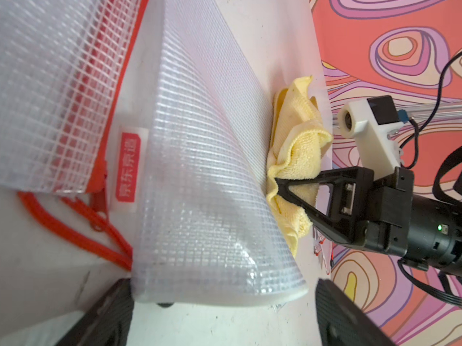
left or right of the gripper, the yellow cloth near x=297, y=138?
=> Pretty sure it's right.
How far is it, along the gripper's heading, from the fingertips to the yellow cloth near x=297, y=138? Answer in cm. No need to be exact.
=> Something like 13 cm.
